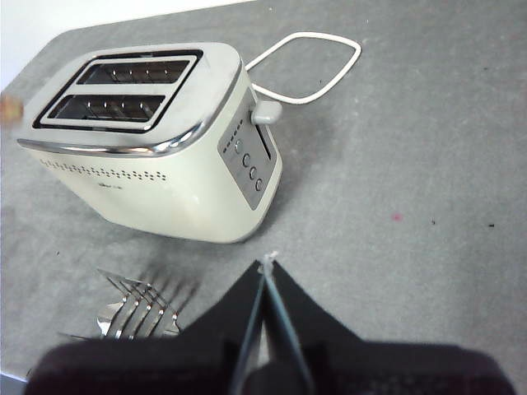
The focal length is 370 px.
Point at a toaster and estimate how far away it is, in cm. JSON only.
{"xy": [154, 132], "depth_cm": 31.5}
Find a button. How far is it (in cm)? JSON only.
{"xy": [245, 160], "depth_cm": 37.6}
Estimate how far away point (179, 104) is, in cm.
32.9
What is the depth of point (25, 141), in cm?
37.6
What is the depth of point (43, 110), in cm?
40.1
